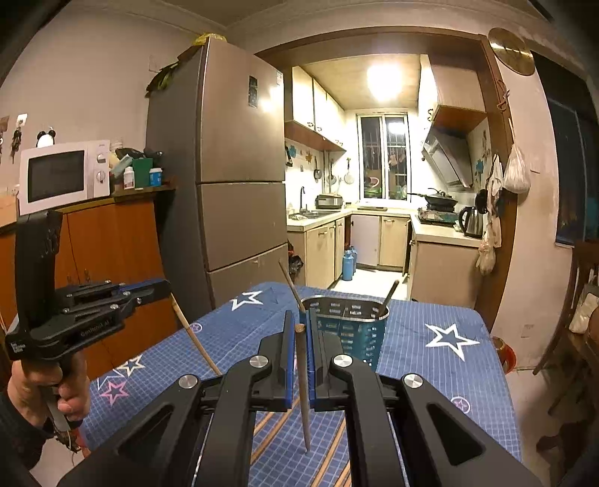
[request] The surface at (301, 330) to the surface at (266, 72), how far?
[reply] About 130.0 cm.
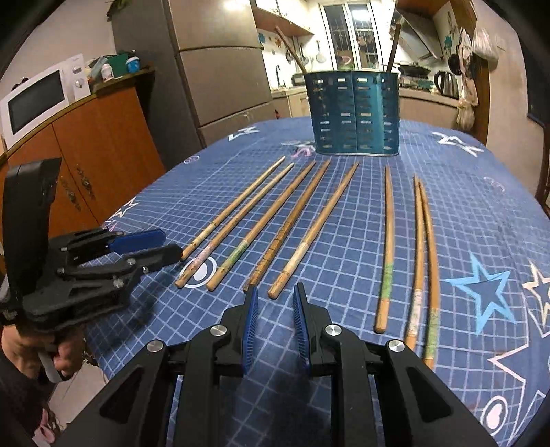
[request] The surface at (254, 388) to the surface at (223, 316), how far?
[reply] About 4.8 cm.
